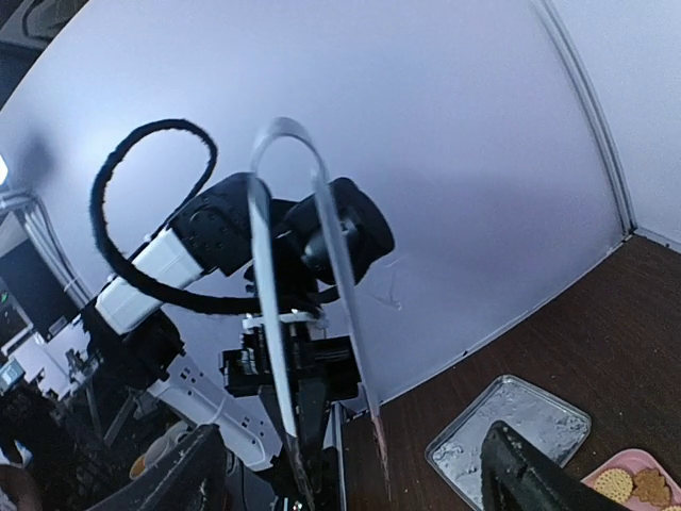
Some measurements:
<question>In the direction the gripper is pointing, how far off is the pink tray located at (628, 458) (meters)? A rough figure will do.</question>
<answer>0.10</answer>
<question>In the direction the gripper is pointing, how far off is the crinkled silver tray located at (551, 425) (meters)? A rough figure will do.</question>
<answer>0.20</answer>
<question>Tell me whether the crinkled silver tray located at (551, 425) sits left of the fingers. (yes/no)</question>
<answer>no</answer>
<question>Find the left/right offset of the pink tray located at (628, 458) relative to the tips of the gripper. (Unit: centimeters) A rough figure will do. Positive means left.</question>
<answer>-32</answer>
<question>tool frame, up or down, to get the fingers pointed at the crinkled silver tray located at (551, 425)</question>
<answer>down</answer>
